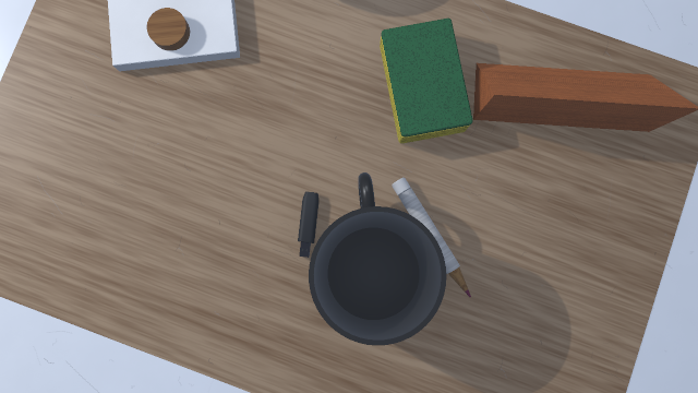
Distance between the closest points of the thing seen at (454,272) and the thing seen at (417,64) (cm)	3 cm
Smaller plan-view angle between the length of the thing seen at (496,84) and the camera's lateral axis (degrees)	4 deg
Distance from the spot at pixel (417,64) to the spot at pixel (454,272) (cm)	17 cm
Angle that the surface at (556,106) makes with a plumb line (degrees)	0 deg
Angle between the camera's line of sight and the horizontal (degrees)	84 deg
